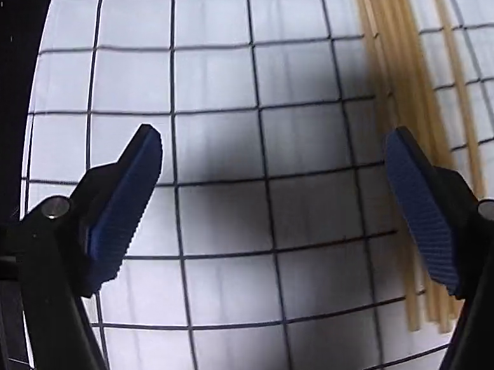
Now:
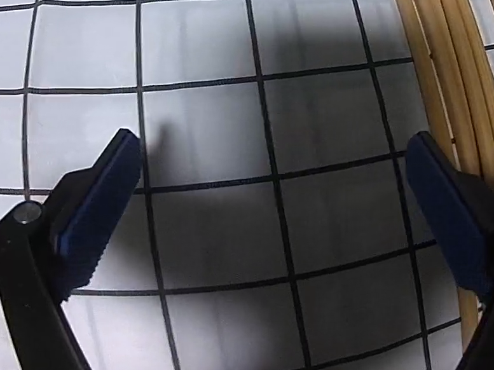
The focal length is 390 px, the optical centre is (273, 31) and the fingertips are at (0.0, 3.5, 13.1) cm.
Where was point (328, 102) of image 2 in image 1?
[307, 127]
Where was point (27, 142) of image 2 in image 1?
[89, 149]
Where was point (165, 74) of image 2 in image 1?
[191, 103]
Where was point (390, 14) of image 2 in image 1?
[361, 61]
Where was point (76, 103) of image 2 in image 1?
[126, 122]
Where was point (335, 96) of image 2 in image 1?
[313, 123]
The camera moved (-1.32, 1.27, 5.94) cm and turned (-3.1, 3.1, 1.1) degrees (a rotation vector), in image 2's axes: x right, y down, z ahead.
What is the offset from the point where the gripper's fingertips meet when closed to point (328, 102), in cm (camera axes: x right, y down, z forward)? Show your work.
In image 1: (307, 127)
Lens distortion: small
Without the rotation = (307, 127) rotated by (3.1, -3.1, -1.1) degrees = (287, 104)
Shift in x = 287 − 328 = -41 px
Pixels from centre = 287 − 273 = 14 px
Depth = (focal length × move right − pixels from centre × move ahead) ÷ shift = (390 × (-1.32) − 14 × 5.94) ÷ (-41) = (-514.8 − 83.16) ÷ (-41) = -597.96 ÷ (-41) = 14.6 cm
Right of the camera = (x − centre x) × depth ÷ focal length = (328 − 273) × 14.6 ÷ 390 = 2.1 cm
Down from the camera = (y − centre y) × depth ÷ focal length = (102 − 31) × 14.6 ÷ 390 = 2.7 cm
Offset = (right, down, depth) − fingertips = (2.1, 2.7, 14.6) − (0.0, 3.5, 13.1) = (2.1, -0.8, 1.5) cm
Would closing now pinch that exact spot? no
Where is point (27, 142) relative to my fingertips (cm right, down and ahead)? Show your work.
In image 1: (89, 149)
Lens distortion: too large to triangulate
Depth ≈ 12.2 cm
Right of the camera ≈ -9.3 cm
Down from the camera ≈ 4.2 cm
Offset = (right, down, depth) − fingertips = (-9.3, 4.2, 12.2) − (0.0, 3.5, 13.1) = (-9.3, 0.7, -0.9) cm
Would closing now pinch that exact spot? no
